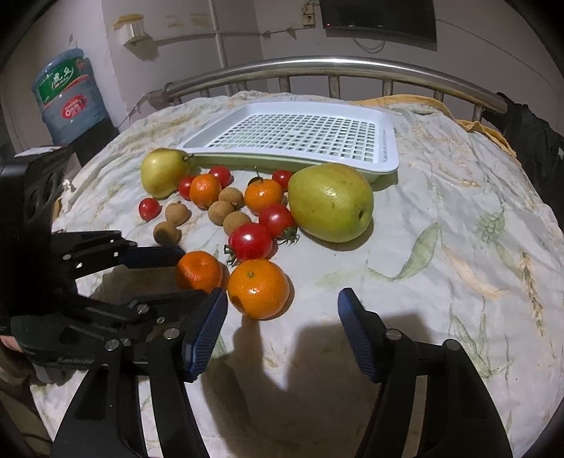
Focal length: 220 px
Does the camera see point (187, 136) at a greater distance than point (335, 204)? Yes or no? Yes.
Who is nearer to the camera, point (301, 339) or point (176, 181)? Point (301, 339).
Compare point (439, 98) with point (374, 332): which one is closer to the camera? Point (374, 332) is closer to the camera.
